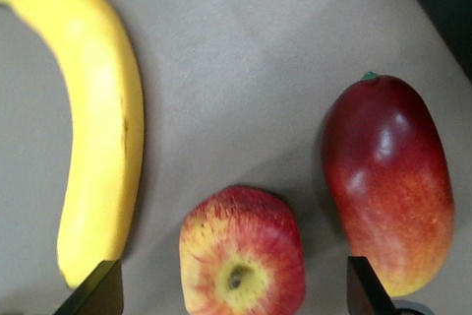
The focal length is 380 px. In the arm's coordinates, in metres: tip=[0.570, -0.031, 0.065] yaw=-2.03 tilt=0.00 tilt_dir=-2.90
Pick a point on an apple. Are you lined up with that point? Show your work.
Apple: pixel (240, 259)
Going straight down, the gripper lands at: (238, 250)
Gap right in the picture ≈ 0.000 m
Gap up in the picture ≈ -0.004 m
Picture right, in the arm's axes = (cos(yaw), sin(yaw)) = (cos(-2.03), sin(-2.03)) = (-0.443, -0.896)
Picture up, in the arm's axes = (-sin(yaw), cos(yaw)) = (0.896, -0.443)
Move = gap right · picture right + gap up · picture up = 0.000 · (-0.443, -0.896) + (-0.004) · (0.896, -0.443) = (-0.004, 0.002) m
Target = tip + move = (0.570, -0.031) + (-0.004, 0.002) = (0.566, -0.029) m
Distance to move = √((-0.004)² + 0.002²) = 0.004 m
Lined up (within 0.02 m)? 0.004 < 0.02, so yes
